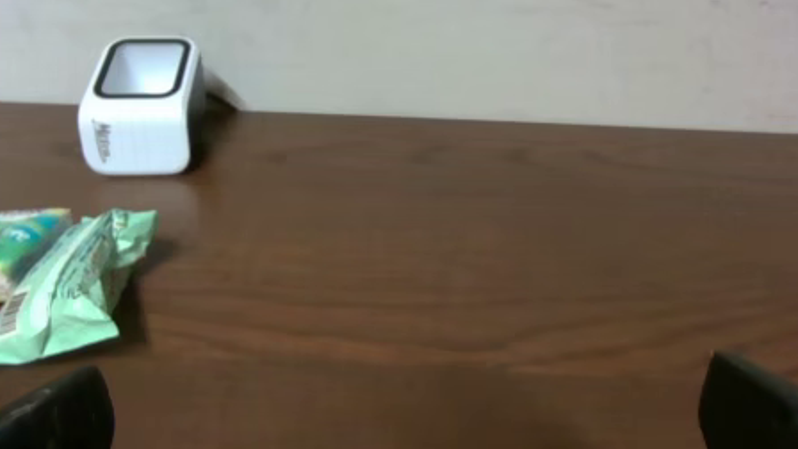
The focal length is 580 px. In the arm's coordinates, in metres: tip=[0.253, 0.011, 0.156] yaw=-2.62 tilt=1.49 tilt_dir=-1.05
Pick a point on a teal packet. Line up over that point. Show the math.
Teal packet: pixel (54, 316)
Spot straight below the gripper: below the image
Error right in the image ≈ -0.177 m
Error up in the image ≈ 0.164 m
Image right, in the arm's axes = (cos(yaw), sin(yaw)) = (cos(-2.62), sin(-2.62)) = (-0.867, -0.498)
Image up, in the arm's axes = (-sin(yaw), cos(yaw)) = (0.498, -0.867)
Move = error right × image right + error up × image up = -0.177 × (-0.867, -0.498) + 0.164 × (0.498, -0.867) = (0.235, -0.054) m
Target = tip + move = (0.253, 0.011) + (0.235, -0.054) = (0.488, -0.043) m
Length of the move = √(0.235² + (-0.054)²) = 0.241 m
Already lined up (within 0.02 m)? 0.241 ≥ 0.02, so no
